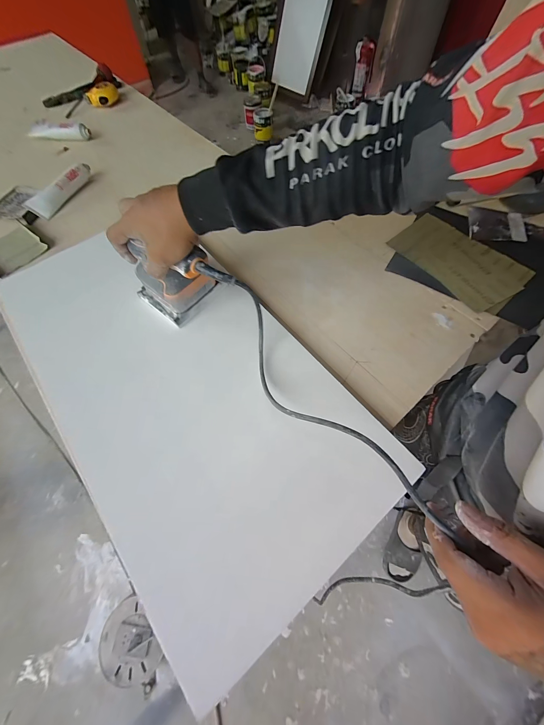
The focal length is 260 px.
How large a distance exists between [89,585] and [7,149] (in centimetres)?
141.7

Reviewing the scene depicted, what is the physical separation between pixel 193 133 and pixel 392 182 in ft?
2.26

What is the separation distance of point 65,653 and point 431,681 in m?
1.25

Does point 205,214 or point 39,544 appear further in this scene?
point 39,544

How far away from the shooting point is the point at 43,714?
2.715 feet

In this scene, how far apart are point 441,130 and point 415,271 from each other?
303mm

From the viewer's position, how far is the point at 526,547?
19.1 centimetres

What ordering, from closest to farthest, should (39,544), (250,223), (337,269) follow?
(250,223) < (337,269) < (39,544)

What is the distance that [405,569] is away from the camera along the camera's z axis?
94.3cm

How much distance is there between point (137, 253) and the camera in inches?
12.93

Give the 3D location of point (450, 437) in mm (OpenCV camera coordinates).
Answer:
(257, 107, 367)

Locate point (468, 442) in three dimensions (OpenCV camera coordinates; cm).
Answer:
(24.5, 10.0, 31.8)

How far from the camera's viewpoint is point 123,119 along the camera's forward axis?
70.6 cm

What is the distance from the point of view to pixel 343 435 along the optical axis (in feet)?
1.14

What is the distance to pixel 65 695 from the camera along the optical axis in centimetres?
86.8

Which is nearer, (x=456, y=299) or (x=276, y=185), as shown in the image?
(x=276, y=185)

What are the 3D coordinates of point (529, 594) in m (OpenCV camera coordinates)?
(0.176, 0.159, 0.175)

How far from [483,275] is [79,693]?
5.560 feet

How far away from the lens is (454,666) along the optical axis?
2.818 ft

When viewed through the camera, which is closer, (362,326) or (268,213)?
(268,213)

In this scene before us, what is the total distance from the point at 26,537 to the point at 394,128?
1.62 metres

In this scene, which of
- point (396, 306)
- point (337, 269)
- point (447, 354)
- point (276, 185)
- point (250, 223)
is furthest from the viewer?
point (337, 269)

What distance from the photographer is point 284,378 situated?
1.234ft
